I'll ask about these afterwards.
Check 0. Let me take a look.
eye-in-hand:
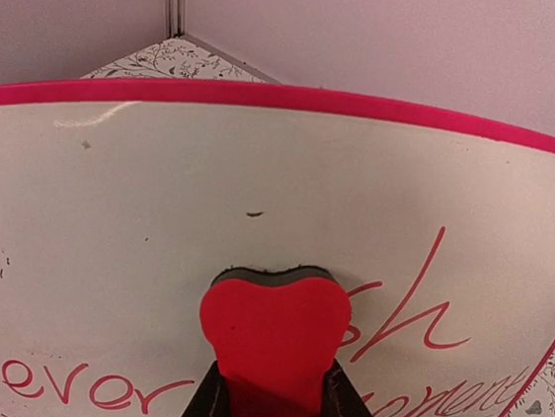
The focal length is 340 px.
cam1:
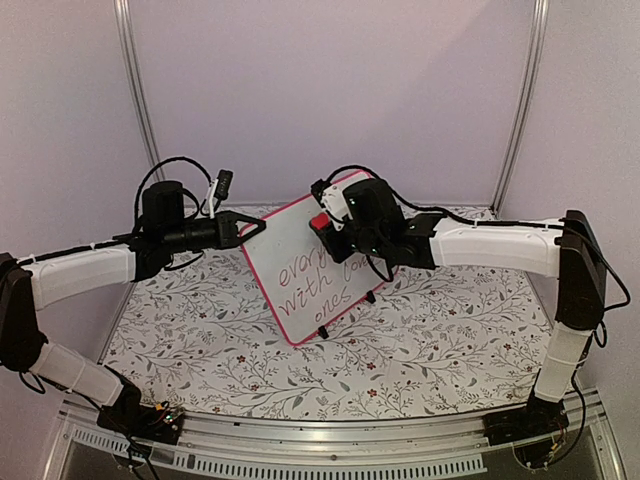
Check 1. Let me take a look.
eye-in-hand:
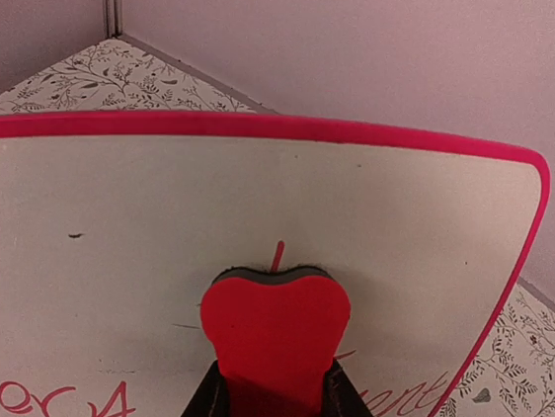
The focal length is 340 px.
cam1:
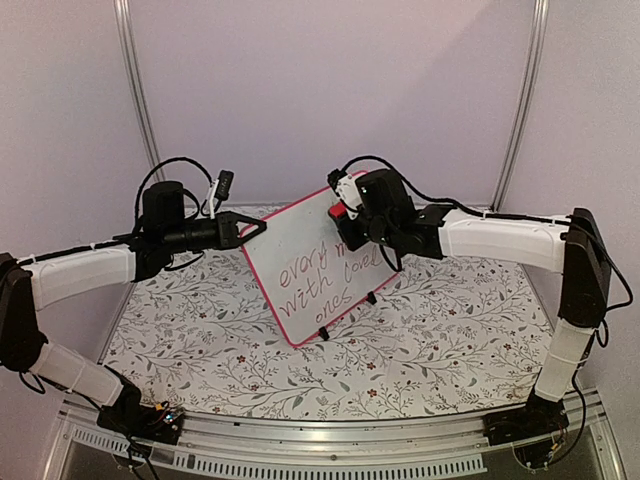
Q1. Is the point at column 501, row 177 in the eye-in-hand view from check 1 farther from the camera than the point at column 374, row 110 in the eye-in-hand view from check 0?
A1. Yes.

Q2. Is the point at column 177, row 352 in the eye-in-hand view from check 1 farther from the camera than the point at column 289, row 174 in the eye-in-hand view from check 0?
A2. Yes.

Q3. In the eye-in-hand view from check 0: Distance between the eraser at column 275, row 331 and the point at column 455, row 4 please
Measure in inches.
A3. 17 inches.

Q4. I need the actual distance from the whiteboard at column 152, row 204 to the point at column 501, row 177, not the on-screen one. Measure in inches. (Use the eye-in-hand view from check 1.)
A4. 5 inches.

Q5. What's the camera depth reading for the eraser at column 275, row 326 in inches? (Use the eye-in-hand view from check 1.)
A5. 3 inches.

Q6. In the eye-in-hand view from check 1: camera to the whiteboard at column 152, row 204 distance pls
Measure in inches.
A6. 3 inches.

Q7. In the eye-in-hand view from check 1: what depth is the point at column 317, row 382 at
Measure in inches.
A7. 3 inches.

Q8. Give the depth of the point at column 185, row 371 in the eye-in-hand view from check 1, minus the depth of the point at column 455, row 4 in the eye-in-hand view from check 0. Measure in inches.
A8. -8 inches.

